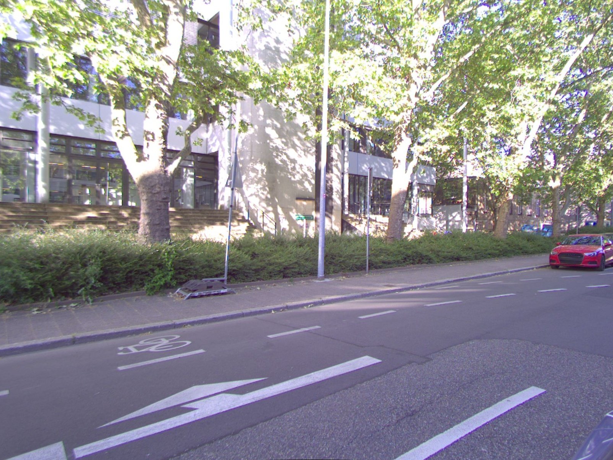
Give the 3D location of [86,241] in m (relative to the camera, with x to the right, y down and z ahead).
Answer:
(-4.26, 0.22, 7.45)

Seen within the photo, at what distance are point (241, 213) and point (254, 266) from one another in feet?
31.2

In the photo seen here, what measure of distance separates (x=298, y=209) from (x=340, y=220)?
3.36 metres

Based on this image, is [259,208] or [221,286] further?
[259,208]

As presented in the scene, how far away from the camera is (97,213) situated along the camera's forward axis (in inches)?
572

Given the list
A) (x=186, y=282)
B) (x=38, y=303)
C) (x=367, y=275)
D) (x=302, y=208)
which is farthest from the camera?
(x=302, y=208)

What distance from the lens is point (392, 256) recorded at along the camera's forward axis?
42.7 ft

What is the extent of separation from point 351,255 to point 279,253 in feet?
8.13

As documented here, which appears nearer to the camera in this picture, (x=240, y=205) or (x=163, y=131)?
(x=163, y=131)

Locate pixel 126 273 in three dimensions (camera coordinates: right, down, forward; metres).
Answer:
(-3.61, 0.83, 7.71)

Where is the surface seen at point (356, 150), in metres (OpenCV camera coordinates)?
(3.98, -6.04, 30.00)

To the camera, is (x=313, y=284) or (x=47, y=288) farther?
(x=313, y=284)

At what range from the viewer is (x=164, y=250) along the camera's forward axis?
8.14 m

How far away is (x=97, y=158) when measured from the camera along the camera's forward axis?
18.9 m

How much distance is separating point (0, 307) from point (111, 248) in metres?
1.93

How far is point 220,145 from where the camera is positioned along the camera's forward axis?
20704mm

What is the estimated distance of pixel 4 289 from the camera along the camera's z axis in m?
6.33

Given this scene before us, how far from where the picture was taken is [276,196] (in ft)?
63.8

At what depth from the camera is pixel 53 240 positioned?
7.52m

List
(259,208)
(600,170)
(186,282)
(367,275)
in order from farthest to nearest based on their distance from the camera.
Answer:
1. (600,170)
2. (259,208)
3. (367,275)
4. (186,282)

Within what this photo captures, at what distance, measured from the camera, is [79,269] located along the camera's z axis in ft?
22.8

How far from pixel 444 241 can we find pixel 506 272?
279cm

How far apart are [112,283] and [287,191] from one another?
13070 millimetres
